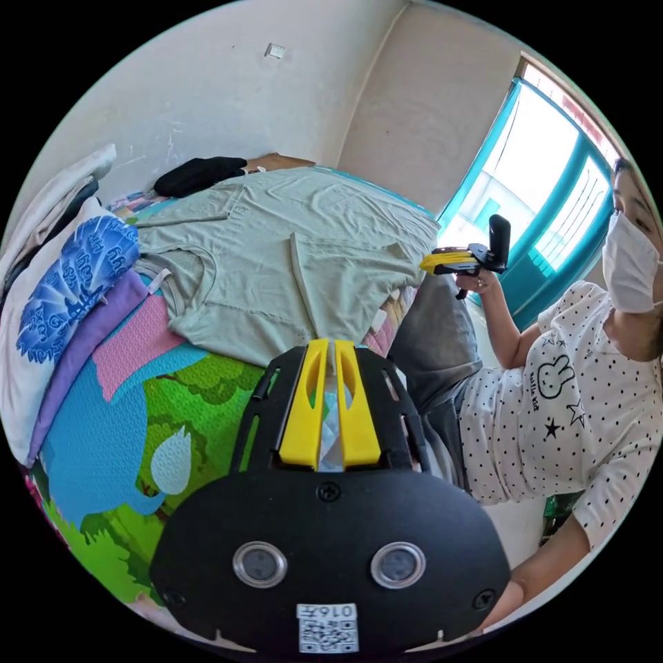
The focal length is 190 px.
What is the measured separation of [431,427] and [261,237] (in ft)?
2.860

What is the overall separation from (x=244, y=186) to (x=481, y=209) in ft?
9.975

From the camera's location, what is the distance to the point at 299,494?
0.148ft

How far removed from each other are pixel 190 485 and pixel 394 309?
59.3 cm

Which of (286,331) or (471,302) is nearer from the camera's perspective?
(286,331)

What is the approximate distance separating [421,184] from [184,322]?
2.945m

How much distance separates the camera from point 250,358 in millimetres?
316

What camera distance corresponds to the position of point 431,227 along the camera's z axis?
0.929m

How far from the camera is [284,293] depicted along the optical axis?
0.413 m

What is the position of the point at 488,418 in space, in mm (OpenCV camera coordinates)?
(503, 262, 478)

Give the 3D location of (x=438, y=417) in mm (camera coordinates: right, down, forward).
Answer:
(406, 307, 654)

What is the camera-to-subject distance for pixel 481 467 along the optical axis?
1.369 ft

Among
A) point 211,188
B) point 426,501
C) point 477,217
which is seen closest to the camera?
point 426,501

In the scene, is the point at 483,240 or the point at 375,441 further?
the point at 483,240

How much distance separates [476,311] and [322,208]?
286.7 cm

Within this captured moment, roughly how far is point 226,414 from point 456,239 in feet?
11.192

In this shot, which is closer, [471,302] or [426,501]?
[426,501]

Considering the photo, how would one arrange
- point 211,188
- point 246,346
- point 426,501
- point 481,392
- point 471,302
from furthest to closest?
point 471,302, point 211,188, point 481,392, point 246,346, point 426,501

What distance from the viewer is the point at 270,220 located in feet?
1.887

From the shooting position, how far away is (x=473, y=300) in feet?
8.861

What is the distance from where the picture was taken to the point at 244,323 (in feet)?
1.146

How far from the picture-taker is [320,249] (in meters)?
0.529

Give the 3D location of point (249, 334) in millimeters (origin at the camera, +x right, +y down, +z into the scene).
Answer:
(-154, -6, 341)
